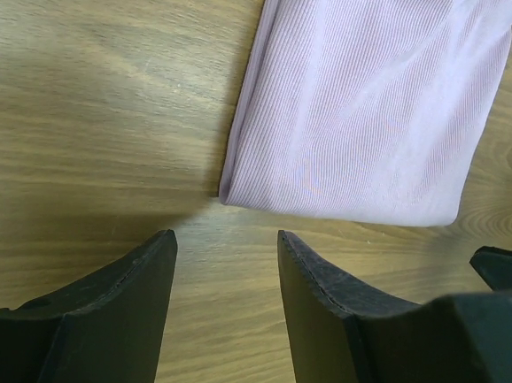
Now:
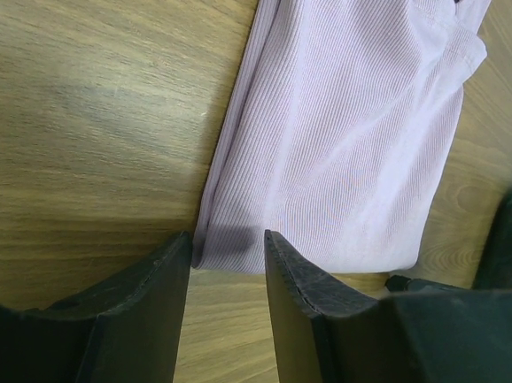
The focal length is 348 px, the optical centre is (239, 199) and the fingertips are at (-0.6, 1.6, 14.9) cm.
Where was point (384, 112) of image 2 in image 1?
[416, 53]
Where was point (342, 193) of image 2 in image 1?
[371, 137]
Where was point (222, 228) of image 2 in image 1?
[248, 165]
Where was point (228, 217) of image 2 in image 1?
[253, 153]
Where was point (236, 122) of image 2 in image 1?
[260, 62]
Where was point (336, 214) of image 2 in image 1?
[364, 159]
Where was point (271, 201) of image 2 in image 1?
[296, 142]
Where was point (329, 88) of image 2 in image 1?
[355, 28]
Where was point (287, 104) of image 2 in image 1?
[309, 42]
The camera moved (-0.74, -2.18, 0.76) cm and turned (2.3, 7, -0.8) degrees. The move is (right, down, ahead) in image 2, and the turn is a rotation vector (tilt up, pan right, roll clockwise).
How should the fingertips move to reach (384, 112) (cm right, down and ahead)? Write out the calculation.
Match in image 1: (416, 53)
Lens distortion: small
With the camera's turn undone = (416, 53) rotated by (-2.3, -7, 0.8) degrees = (365, 78)
Parallax in y = 78 - 112 = -34 px
Pixels from centre = 78 - 199 = -121 px
Depth = (focal length · move down - pixels from centre · move ahead) / parallax = (348 · (-2.18) - (-121) · 0.76) / (-34) = (-758.64 - (-91.96)) / (-34) = -666.68 / (-34) = 19.6 cm
Right of the camera = (x - centre x) · depth / focal length = (384 - 239) · 19.6 / 348 = 8.2 cm
Down from the camera = (y - centre y) · depth / focal length = (112 - 199) · 19.6 / 348 = -4.9 cm
Offset = (right, down, depth) - fingertips = (8.2, -4.9, 19.6) - (-0.6, 1.6, 14.9) = (8.8, -6.5, 4.7) cm
Between the fingers? no
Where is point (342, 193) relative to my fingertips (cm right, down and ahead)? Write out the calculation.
Match in image 1: (371, 137)
Lens distortion: small
With the camera's turn undone = (371, 137) rotated by (-2.3, -7, 0.8) degrees = (324, 155)
Parallax in y = 155 - 193 = -38 px
Pixels from centre = 155 - 199 = -44 px
Depth = (focal length · move down - pixels from centre · move ahead) / parallax = (348 · (-2.18) - (-44) · 0.76) / (-38) = (-758.64 - (-33.44)) / (-38) = -725.2 / (-38) = 19.1 cm
Right of the camera = (x - centre x) · depth / focal length = (342 - 239) · 19.1 / 348 = 5.7 cm
Down from the camera = (y - centre y) · depth / focal length = (193 - 199) · 19.1 / 348 = -0.3 cm
Offset = (right, down, depth) - fingertips = (5.7, -0.3, 19.1) - (-0.6, 1.6, 14.9) = (6.3, -1.9, 4.2) cm
Between the fingers? no
